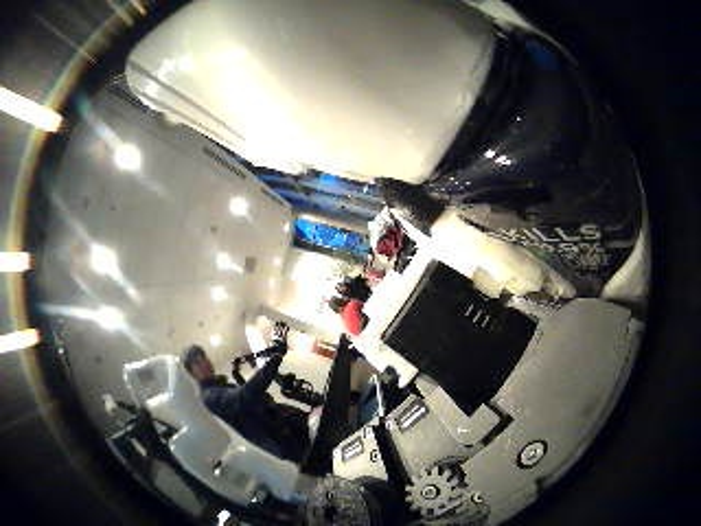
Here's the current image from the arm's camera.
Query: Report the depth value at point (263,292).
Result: 5.54m
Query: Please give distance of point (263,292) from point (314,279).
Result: 1.93m
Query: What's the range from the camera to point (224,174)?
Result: 3.02m
